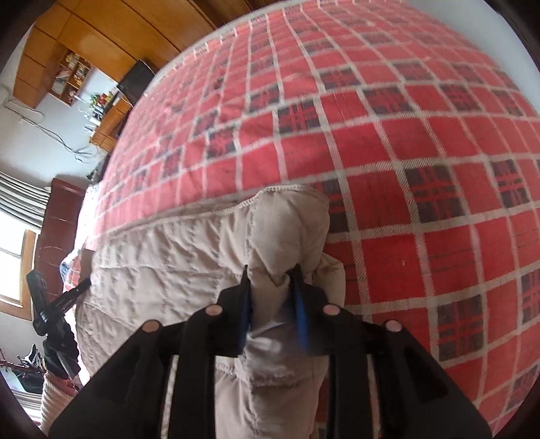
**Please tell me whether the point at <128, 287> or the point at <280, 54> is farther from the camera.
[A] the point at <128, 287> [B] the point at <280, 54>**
[B] the point at <280, 54>

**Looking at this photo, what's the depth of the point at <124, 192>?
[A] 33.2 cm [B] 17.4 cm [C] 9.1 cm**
[A] 33.2 cm

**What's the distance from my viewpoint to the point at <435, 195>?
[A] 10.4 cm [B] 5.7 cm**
[A] 10.4 cm

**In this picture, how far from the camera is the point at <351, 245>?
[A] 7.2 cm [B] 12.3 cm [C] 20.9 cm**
[B] 12.3 cm

